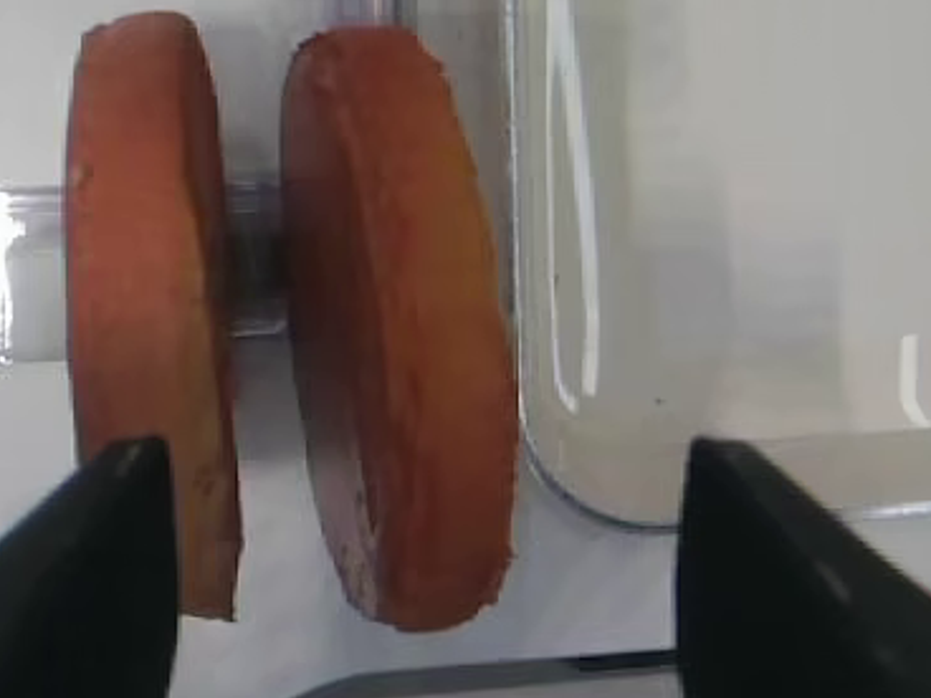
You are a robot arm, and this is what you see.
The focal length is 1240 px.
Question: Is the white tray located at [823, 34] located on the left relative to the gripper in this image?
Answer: No.

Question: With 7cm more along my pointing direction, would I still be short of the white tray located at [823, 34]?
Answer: Yes.

